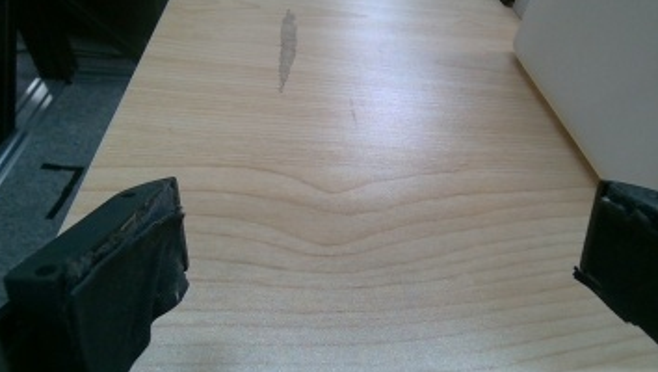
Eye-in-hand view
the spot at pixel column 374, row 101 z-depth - 21 cm
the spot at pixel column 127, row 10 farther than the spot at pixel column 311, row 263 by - 114 cm
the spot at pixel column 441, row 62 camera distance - 25 cm
